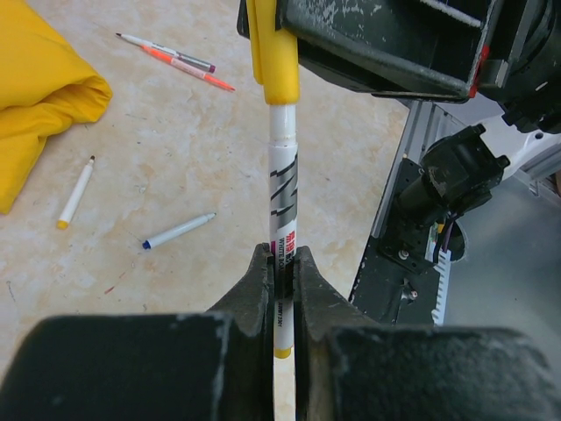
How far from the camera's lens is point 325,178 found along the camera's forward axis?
0.484 metres

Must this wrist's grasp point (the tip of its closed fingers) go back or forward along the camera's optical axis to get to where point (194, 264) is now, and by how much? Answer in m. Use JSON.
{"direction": "forward", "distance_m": 0.203}

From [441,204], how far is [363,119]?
21.5 centimetres

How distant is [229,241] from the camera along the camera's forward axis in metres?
0.380

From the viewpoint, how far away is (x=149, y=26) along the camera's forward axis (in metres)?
0.493

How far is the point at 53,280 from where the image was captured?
0.973 feet

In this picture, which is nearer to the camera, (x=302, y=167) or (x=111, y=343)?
(x=111, y=343)

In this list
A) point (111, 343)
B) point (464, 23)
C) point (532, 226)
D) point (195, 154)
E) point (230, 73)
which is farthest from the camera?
point (532, 226)

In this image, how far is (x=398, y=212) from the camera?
0.493 metres

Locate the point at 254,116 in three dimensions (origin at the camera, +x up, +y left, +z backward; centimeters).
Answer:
(13.5, 4.3, -48.9)

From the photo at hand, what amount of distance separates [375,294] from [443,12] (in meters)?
0.353

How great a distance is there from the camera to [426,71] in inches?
4.55

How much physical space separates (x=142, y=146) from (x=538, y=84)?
0.371 meters

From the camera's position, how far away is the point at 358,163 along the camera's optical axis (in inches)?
20.70

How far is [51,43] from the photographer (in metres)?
0.346

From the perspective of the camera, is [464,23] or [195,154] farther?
[195,154]

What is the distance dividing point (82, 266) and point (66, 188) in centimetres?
8.5

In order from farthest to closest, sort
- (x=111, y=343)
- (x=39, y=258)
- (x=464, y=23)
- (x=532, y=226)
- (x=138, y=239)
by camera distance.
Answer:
(x=532, y=226), (x=138, y=239), (x=39, y=258), (x=464, y=23), (x=111, y=343)

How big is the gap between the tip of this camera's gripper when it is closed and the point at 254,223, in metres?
0.258

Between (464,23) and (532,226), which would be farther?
(532,226)

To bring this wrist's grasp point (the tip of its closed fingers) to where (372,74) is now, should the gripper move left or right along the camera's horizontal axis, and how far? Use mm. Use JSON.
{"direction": "right", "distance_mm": 34}

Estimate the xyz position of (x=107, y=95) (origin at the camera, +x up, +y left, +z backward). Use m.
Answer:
(0.128, 0.196, -0.375)

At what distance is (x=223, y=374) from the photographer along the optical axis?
3.5cm

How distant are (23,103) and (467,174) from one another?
1.511 ft

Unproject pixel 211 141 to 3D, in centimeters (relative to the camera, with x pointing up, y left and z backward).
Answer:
(8.9, 9.4, -43.7)

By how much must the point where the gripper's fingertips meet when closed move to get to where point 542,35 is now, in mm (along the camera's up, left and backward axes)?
(108, -130, -23)

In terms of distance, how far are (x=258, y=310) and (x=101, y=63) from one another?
464mm
